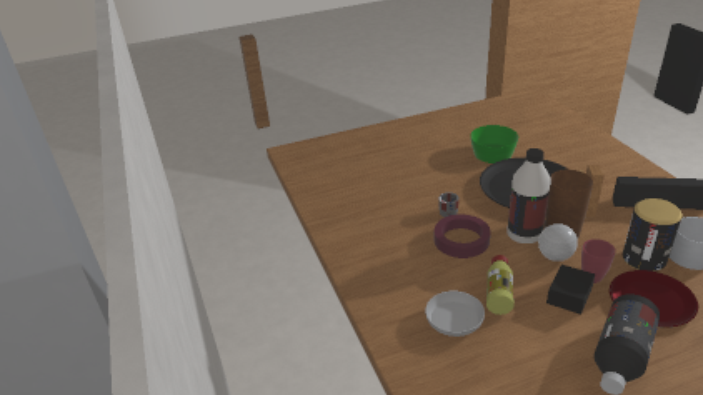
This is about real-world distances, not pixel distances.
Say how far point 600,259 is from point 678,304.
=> 14.4 centimeters.
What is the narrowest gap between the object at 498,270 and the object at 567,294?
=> 5.6 centimeters.
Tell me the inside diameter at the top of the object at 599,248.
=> 4.7 centimeters.
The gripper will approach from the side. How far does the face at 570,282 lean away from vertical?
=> 90°.
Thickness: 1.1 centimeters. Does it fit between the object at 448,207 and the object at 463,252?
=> Yes.
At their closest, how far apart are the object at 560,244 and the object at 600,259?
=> 1.8 centimeters.
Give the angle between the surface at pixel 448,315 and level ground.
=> 0°.
